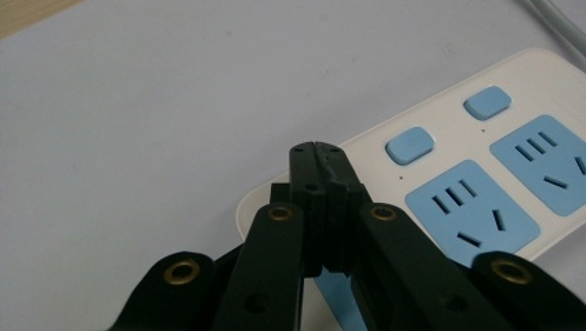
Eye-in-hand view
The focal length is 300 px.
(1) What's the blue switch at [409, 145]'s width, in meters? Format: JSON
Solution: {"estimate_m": 0.012}
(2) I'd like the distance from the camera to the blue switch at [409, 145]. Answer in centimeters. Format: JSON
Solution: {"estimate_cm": 11.8}
